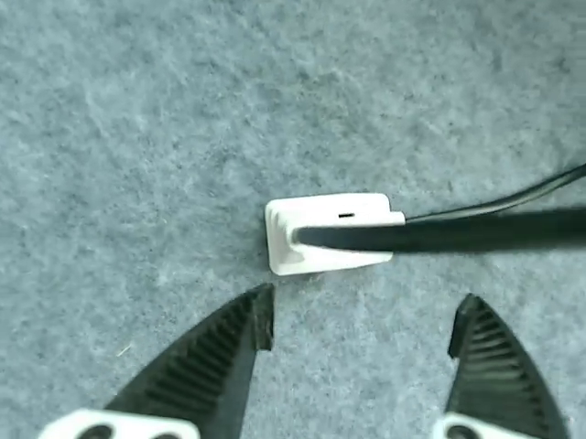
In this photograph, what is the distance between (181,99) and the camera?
0.564 feet

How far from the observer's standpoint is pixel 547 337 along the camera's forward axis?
187mm

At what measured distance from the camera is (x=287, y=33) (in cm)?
17.6

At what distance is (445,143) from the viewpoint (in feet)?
0.60

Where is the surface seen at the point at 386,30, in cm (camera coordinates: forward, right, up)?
(18.0, 3.6, 8.2)

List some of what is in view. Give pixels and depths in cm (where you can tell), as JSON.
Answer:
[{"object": "black cord", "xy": [458, 233]}, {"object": "small white block", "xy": [316, 208], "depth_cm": 15.6}]

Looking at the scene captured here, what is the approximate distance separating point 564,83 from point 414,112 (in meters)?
0.07

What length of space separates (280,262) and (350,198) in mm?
37

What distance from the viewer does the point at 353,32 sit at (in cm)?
17.9

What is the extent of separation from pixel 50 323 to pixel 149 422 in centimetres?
12.0

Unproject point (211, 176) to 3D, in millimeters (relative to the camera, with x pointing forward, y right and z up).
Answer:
(173, -39, 18)

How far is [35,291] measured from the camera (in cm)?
16.7

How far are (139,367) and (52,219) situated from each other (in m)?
0.07

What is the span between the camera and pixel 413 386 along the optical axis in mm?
181

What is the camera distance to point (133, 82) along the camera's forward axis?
0.558 ft
